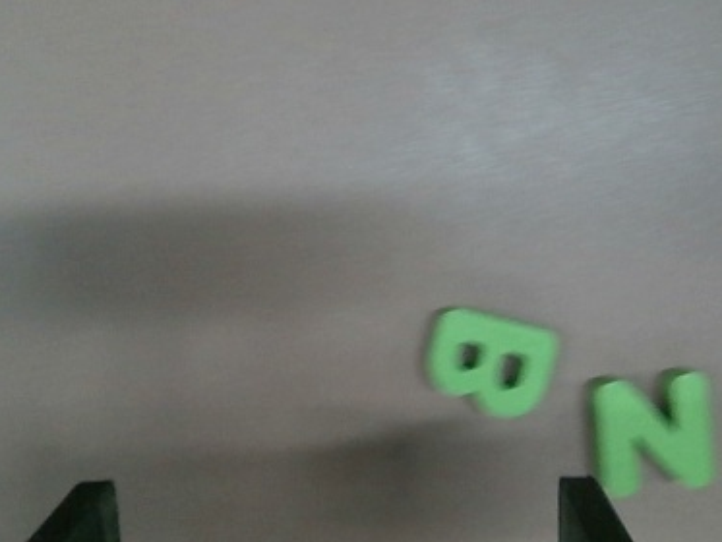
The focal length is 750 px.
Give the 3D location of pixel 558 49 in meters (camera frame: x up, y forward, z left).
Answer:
(0.060, 0.195, -0.053)

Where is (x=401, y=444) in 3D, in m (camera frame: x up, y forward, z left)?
(-0.047, 0.207, -0.011)

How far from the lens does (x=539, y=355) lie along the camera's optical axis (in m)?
0.198

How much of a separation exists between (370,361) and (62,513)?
8.9 cm

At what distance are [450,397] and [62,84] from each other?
0.434 ft

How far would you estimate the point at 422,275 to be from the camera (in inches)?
7.96

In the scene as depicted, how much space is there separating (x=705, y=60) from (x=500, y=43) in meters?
0.057

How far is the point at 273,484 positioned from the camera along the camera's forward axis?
20.8cm

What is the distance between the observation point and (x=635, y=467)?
20.2 cm

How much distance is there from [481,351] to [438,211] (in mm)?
39

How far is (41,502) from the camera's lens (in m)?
0.208

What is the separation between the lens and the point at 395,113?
7.76 inches

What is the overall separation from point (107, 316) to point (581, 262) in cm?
12.8

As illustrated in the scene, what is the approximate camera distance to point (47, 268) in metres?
0.201

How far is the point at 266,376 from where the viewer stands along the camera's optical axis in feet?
0.672

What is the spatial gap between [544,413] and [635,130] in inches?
3.19

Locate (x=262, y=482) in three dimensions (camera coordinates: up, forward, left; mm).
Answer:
(-57, 208, 26)

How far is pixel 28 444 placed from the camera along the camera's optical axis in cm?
20.6
